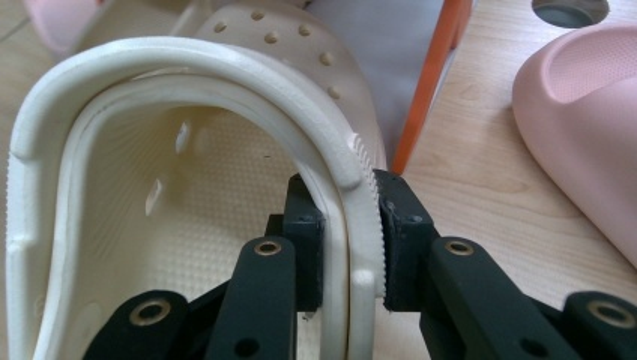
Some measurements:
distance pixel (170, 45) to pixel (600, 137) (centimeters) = 18.2
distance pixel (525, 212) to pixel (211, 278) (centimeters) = 17.1
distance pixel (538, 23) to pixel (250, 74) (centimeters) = 26.3
